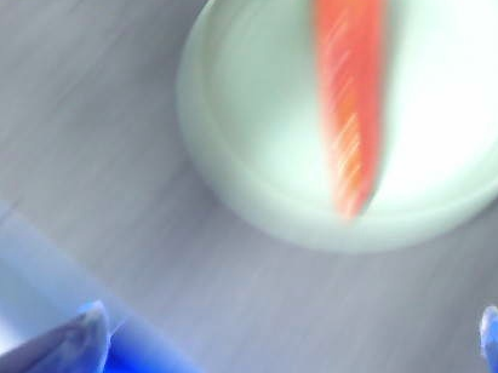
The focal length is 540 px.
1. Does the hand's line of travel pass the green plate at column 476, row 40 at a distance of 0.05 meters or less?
No.
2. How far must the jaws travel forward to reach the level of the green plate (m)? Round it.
0.21 meters.
